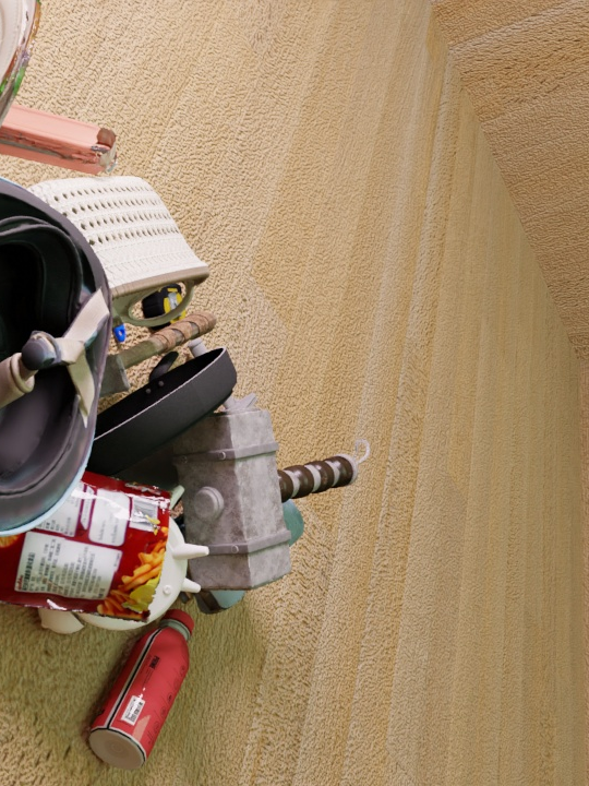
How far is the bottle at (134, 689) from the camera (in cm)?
102.1
